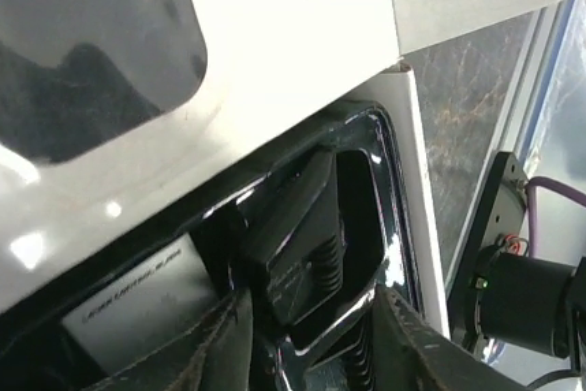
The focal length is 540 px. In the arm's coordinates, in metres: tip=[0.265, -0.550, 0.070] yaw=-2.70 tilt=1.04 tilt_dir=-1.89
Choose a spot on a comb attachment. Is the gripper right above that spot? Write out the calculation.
Comb attachment: pixel (298, 238)
Where the gripper would land: (287, 286)
Error right in the image ≈ 0.001 m
Error up in the image ≈ 0.015 m
Image right, in the arm's axes = (cos(yaw), sin(yaw)) = (cos(-2.70), sin(-2.70)) = (-0.904, -0.427)
Image up, in the arm's axes = (-sin(yaw), cos(yaw)) = (0.427, -0.904)
Move = error right * image right + error up * image up = 0.001 * (-0.904, -0.427) + 0.015 * (0.427, -0.904) = (0.006, -0.014) m
Goal = tip + move = (0.265, -0.550) + (0.006, -0.014) = (0.271, -0.564) m
Distance to move = sqrt(0.006^2 + (-0.014)^2) = 0.015 m
Lined up (within 0.02 m)? 0.015 < 0.02, so yes
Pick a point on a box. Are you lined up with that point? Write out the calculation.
Box: pixel (282, 19)
Where the gripper would land: (287, 286)
Error right in the image ≈ -0.015 m
Error up in the image ≈ 0.070 m
Image right, in the arm's axes = (cos(yaw), sin(yaw)) = (cos(-2.70), sin(-2.70)) = (-0.904, -0.427)
Image up, in the arm's axes = (-sin(yaw), cos(yaw)) = (0.427, -0.904)
Move = error right * image right + error up * image up = -0.015 * (-0.904, -0.427) + 0.070 * (0.427, -0.904) = (0.043, -0.057) m
Goal = tip + move = (0.265, -0.550) + (0.043, -0.057) = (0.308, -0.607) m
Distance to move = sqrt(0.043^2 + (-0.057)^2) = 0.071 m
Lined up (within 0.02 m)? 0.071 >= 0.02, so no
